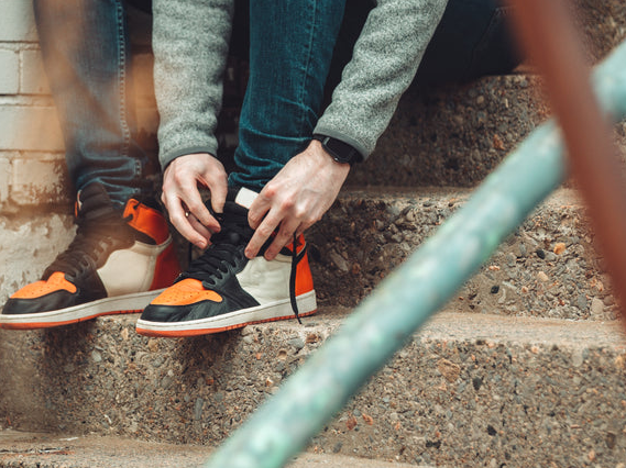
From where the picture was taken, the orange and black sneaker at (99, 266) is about one hundred ninety-five centimetres away.
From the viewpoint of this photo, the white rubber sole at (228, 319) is one hundred seventy-six centimetres away.
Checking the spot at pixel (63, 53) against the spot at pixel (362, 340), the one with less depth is the spot at pixel (362, 340).
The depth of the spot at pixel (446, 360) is one hundred sixty-seven centimetres.
